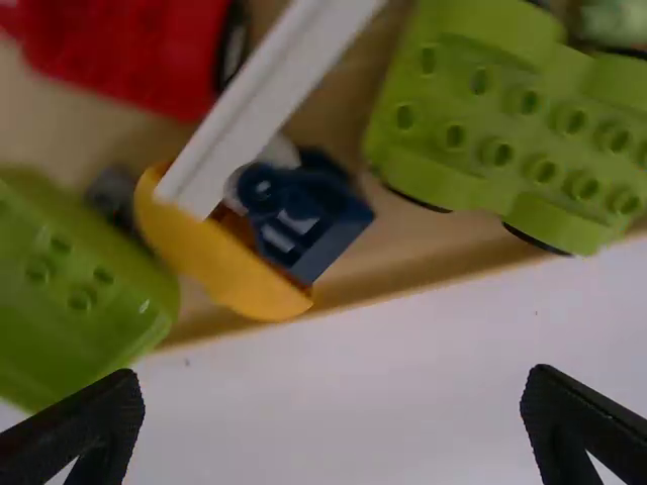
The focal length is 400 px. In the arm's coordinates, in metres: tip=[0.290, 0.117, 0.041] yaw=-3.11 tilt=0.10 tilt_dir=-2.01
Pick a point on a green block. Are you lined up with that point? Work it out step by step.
Green block: pixel (72, 287)
Going straight down, the gripper lands at: (326, 270)
Gap right in the image ≈ -0.076 m
Gap up in the image ≈ 0.014 m (as if seen from straight overhead; perspective puts the point's pixel below the landing spot)
Image right, in the arm's axes = (cos(yaw), sin(yaw)) = (cos(-3.11), sin(-3.11)) = (-1.000, -0.032)
Image up, in the arm's axes = (-sin(yaw), cos(yaw)) = (0.032, -1.000)
Move = gap right × image right + gap up × image up = -0.076 × (-1.000, -0.032) + 0.014 × (0.032, -1.000) = (0.076, -0.012) m
New position = tip + move = (0.290, 0.117) + (0.076, -0.012) = (0.366, 0.105) m
Distance to move = √(0.076² + (-0.012)²) = 0.077 m
Lined up (within 0.02 m)? 0.077 ≥ 0.02, so no
